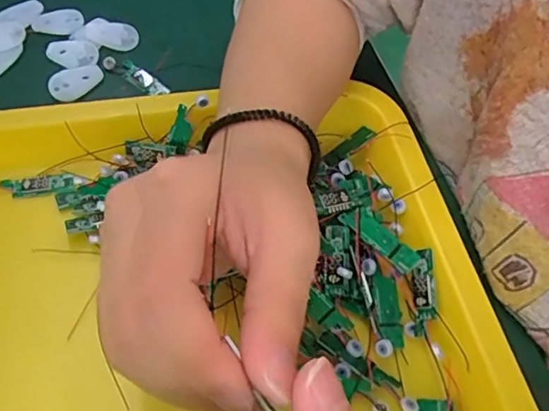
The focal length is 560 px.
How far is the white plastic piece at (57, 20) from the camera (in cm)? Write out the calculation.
Edge pixels: (30, 23), (84, 23)
Actual span ≈ 3.8 cm
Span in the image = 84 - 30 = 54 px
Depth = focal length * actual span / span in the image = 560 * 3.8 / 54 = 39.4 cm
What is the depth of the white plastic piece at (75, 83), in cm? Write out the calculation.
Edge pixels: (47, 87), (103, 77)
Actual span ≈ 3.8 cm
Span in the image = sqrt((103 - 47)^2 + (87 - 77)^2) = 57 px
Depth = focal length * actual span / span in the image = 560 * 3.8 / 57 = 37.3 cm
